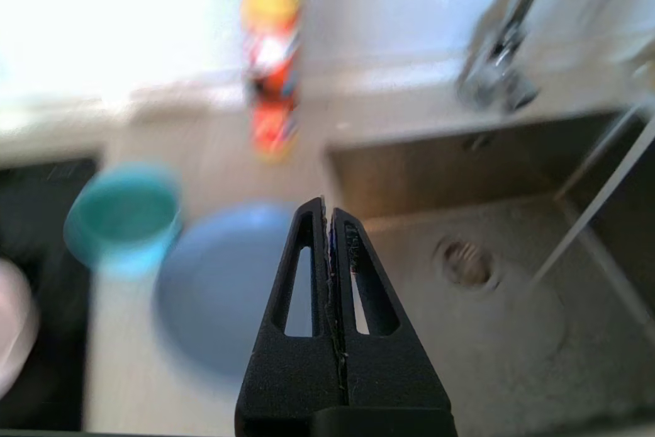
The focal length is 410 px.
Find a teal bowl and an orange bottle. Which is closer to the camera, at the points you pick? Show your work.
Teal bowl: at (122, 221), depth ≈ 48.7 cm
Orange bottle: at (275, 24), depth ≈ 40.1 cm
Compare the depths: 40.1 < 48.7
Closer: orange bottle
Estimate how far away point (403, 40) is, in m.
0.584
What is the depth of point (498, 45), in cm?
55.0
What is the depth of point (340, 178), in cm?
64.5
